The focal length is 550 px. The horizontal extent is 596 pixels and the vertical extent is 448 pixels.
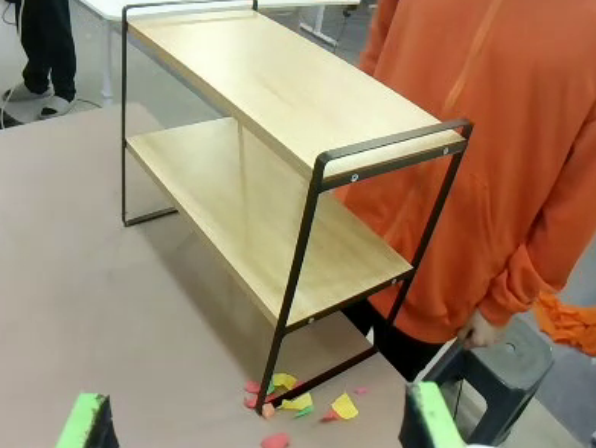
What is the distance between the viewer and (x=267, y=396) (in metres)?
0.615

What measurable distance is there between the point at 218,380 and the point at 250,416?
65 millimetres

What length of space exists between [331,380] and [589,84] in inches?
18.95

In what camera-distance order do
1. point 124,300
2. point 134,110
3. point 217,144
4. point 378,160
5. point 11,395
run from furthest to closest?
point 134,110 → point 217,144 → point 124,300 → point 11,395 → point 378,160

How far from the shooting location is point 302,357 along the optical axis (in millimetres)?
723

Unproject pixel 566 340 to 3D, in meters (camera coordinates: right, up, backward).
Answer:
(1.128, -0.471, -2.081)

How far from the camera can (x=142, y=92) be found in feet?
9.763

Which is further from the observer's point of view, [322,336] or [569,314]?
[569,314]

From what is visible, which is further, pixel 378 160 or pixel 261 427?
pixel 261 427

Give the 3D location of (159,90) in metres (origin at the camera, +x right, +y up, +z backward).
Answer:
(-0.783, 0.771, -3.032)

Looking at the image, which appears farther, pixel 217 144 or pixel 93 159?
pixel 93 159

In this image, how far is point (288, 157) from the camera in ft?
1.532

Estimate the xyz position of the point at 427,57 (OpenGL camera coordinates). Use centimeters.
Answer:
(16.6, 20.8, -66.2)

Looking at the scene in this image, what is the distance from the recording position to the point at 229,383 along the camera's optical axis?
66.9cm

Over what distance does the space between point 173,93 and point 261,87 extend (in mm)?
2620

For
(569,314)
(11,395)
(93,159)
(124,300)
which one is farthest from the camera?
(569,314)

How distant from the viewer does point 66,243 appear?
803mm

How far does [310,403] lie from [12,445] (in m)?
0.364

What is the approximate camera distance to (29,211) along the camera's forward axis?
84.3 cm

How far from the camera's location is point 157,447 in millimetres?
579

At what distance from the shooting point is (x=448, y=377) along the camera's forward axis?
143.3cm

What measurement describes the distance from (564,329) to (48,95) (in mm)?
2791

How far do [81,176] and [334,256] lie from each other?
54.3cm
